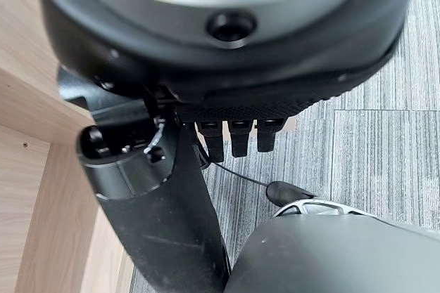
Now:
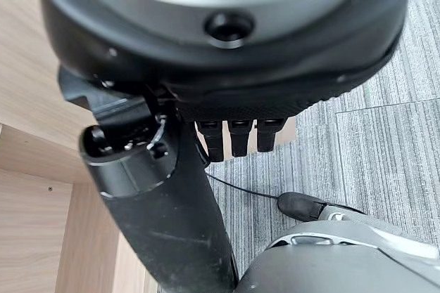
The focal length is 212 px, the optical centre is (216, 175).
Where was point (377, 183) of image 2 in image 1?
[362, 183]
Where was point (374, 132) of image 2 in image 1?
[367, 134]
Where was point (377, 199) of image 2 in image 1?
[359, 198]
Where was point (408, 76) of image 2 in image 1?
[407, 85]
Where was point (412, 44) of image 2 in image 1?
[416, 54]
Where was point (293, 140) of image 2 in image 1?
[290, 130]
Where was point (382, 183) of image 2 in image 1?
[366, 183]
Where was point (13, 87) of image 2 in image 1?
[5, 14]
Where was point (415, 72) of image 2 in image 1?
[414, 81]
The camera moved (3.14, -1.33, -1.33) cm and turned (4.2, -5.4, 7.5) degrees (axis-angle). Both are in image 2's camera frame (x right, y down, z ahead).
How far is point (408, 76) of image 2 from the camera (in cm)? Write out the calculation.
Match in image 1: (407, 85)
Lens distortion: small
Without the rotation = (407, 85) rotated by (-4.2, 5.4, -7.5) degrees = (425, 69)
Parallax in x = 425 - 408 = 17 px
Pixels from centre = 425 - 216 = 209 px
Depth = (focal length × move right - pixels from centre × move ahead) / parallax = (212 × 3.14 - 209 × (-1.33)) / 17 = (665.68 - (-277.97)) / 17 = 943.65 / 17 = 55.5 cm
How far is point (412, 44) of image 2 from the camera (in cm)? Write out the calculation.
Match in image 1: (416, 54)
Lens distortion: small
Without the rotation = (416, 54) rotated by (-4.2, 5.4, -7.5) degrees = (429, 36)
Parallax in x = 429 - 412 = 17 px
Pixels from centre = 429 - 216 = 213 px
Depth = (focal length × move right - pixels from centre × move ahead) / parallax = (212 × 3.14 - 213 × (-1.33)) / 17 = (665.68 - (-283.29)) / 17 = 948.97 / 17 = 55.8 cm
